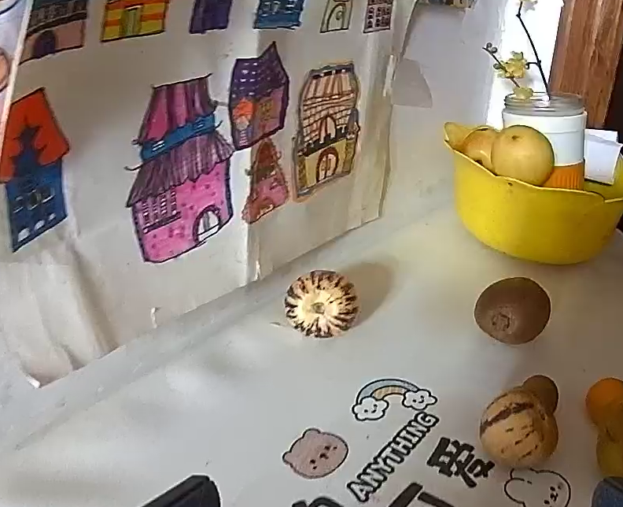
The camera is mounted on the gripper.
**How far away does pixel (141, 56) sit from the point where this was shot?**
304 mm

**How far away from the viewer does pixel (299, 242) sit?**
471 mm

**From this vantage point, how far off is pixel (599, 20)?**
559 mm

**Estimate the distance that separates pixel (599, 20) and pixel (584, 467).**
490 mm

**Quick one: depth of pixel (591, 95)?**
598 mm

